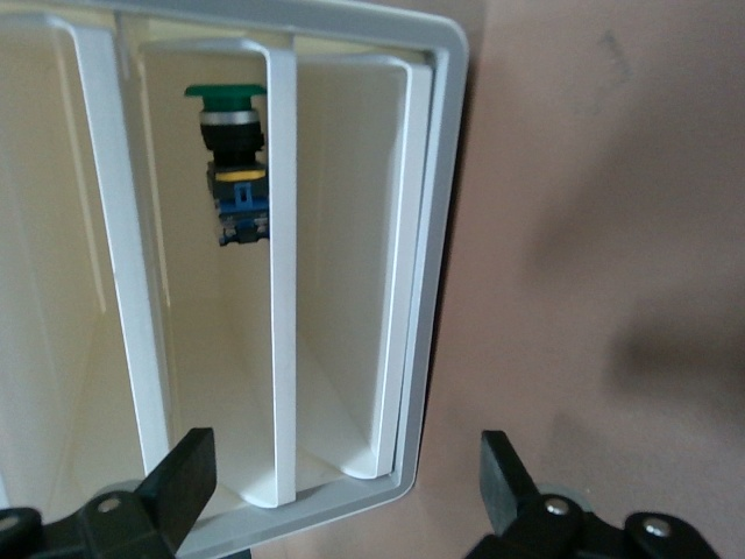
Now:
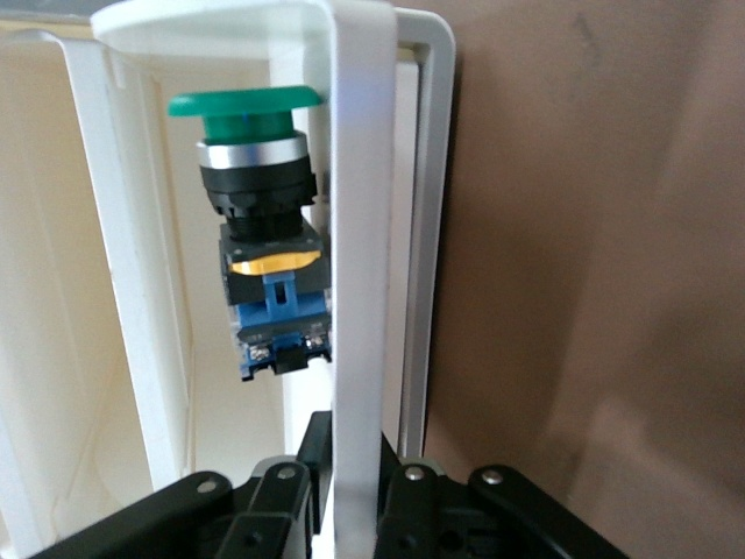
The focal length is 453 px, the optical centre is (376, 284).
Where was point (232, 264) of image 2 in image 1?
moved
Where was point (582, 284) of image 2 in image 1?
[601, 286]
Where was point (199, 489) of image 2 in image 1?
on the gripper
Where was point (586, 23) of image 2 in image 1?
[614, 41]
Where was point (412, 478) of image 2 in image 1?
on the gripper
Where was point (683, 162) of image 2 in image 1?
[712, 176]
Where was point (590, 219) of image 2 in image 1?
[612, 225]
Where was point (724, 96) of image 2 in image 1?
out of view
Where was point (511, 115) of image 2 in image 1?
[529, 123]
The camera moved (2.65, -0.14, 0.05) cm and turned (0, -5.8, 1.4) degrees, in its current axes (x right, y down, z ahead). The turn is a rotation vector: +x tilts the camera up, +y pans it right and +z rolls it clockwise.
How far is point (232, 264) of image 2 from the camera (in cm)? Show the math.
Match in image 1: it moved, so can't triangulate
Depth ~ 12.0 cm
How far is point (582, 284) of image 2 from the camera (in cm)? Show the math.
Match in image 1: (601, 286)
Lens distortion: small
Corrected for the turn = (601, 286) rotated by (0, 5.8, -1.4) degrees = (661, 280)
Parallax in x = 661 - 582 = 79 px
Pixels from centre = 661 - 376 = 285 px
Depth = (focal length * move right - pixels from centre * move ahead) / parallax = (453 * 2.65 - 285 * 0.05) / 79 = (1200.45 - 14.25) / 79 = 1186.2 / 79 = 15.0 cm
